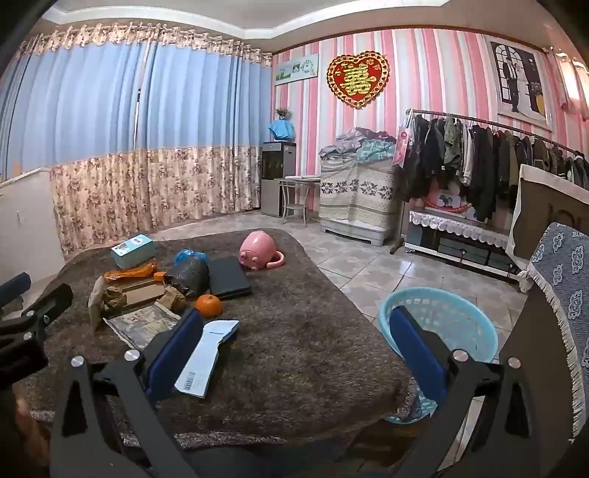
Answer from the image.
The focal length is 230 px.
Which is the far one, the point at (388, 266) or the point at (112, 268)? Answer in a sentence.

Between the point at (388, 266) and the point at (112, 268), the object deeper in the scene is the point at (388, 266).

What's the camera's distance to the blue basket at (440, 324)? Answer in a sentence.

From where the picture was taken, the blue basket at (440, 324) is about 16.6 inches away.

Now find how far the blue basket at (440, 324) is from the point at (112, 268). Answer in a sentence.

distance from the point at (112, 268) to the blue basket at (440, 324) is roughly 32.7 inches

Which is at less depth: the point at (367, 155) or the point at (247, 158)? Answer in a sentence.

Of the point at (367, 155) and the point at (247, 158), the one in front from the camera's view is the point at (367, 155).

Now find how far the point at (388, 266) is from the point at (204, 349). Answer in a sentence.

The 3D distance between the point at (204, 349) and the point at (388, 266) comes to 66.3 inches.

Estimate the real-world distance between the point at (367, 155) and the point at (420, 145). Answer in a sentence.

The distance of the point at (367, 155) from the point at (420, 145) is about 20.0 inches.

Measure the straight-line distance from the point at (247, 158) to the point at (331, 302). Answer in a sentence.

In the real scene, the point at (247, 158) and the point at (331, 302) are separated by 116.9 inches, point to point.

is the point at (204, 349) nearer to camera compared to the point at (331, 302)
Answer yes or no.

yes

